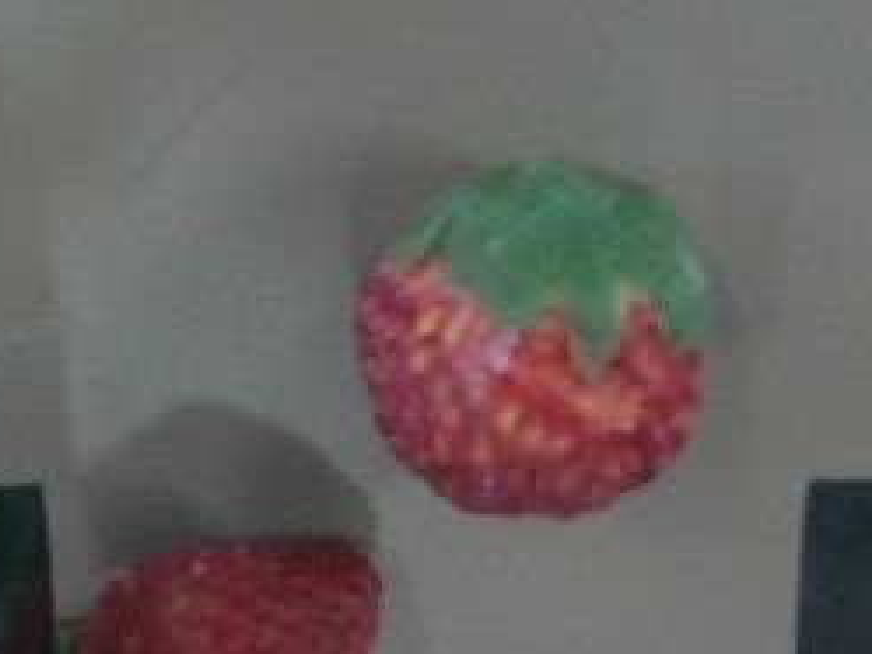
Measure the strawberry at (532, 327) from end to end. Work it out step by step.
Real size ~ 3.1 cm
Edge pixels: (532, 162), (532, 508)
Apparent size = 508 - 162 = 346 px
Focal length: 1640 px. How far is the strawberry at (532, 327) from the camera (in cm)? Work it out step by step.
Depth = focal length * real size / apparent size = 1640 * 3.1 / 346 = 14.7 cm
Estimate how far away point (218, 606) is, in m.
0.150
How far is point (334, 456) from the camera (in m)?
0.170
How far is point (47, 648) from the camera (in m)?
0.142
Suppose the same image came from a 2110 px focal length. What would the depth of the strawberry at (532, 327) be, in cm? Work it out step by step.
Depth = focal length * real size / apparent size = 2110 * 3.1 / 346 = 18.9 cm
